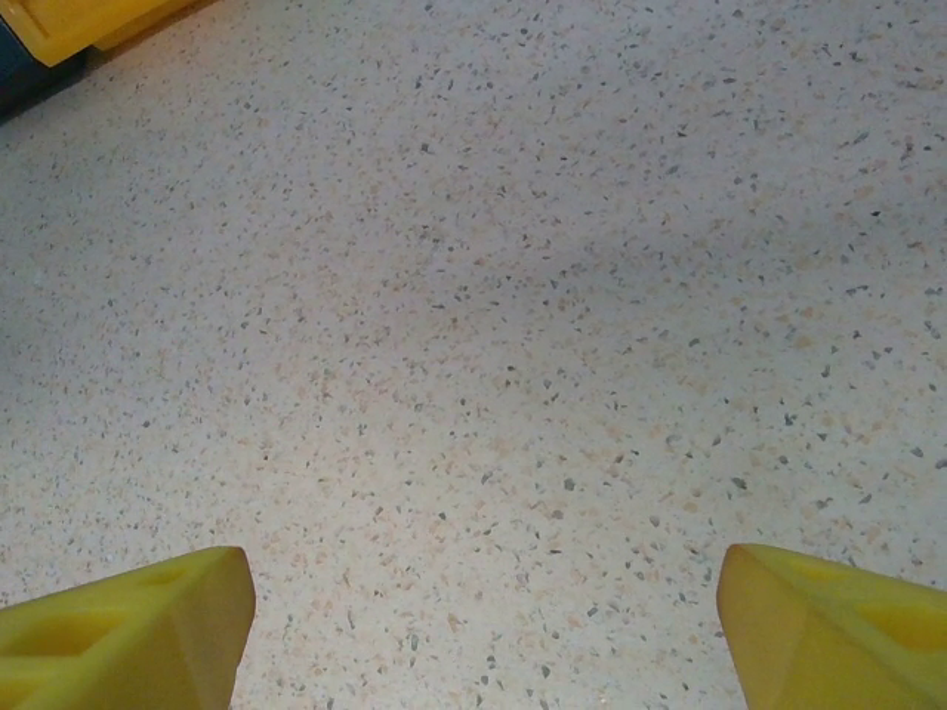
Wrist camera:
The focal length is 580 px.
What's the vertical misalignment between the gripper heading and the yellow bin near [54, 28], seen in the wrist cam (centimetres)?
Move 9.5 centimetres up.
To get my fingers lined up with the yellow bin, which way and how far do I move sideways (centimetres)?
Approximately 22.3 centimetres to the left.
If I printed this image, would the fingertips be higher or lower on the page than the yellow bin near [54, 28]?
In the image, the fingertips appear lower than the yellow bin near [54, 28].
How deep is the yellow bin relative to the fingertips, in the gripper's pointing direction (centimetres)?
Around 27.6 centimetres forward.
